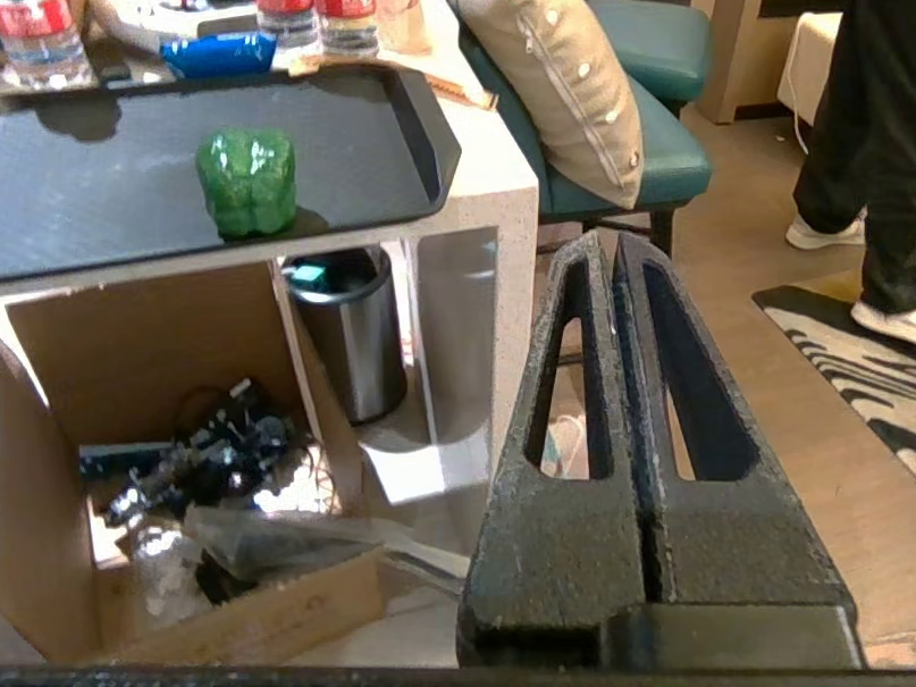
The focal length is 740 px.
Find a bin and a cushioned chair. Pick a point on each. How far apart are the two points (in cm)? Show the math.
Bin: at (353, 324), depth: about 132.5 cm
Cushioned chair: at (672, 160), depth: about 120.7 cm
Difference across the image: about 61.7 cm
Depth difference = 132.5 - 120.7 = 11.8 cm
Distance = sqrt(difference across the image^2 + depth difference^2) = sqrt(61.7^2 + 11.8^2) = 62.8 cm
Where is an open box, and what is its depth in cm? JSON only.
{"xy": [158, 504], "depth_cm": 122.7}
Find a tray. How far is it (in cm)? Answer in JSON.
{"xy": [44, 209], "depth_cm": 58.1}
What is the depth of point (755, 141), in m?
2.473
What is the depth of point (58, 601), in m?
0.997
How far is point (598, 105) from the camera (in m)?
1.029
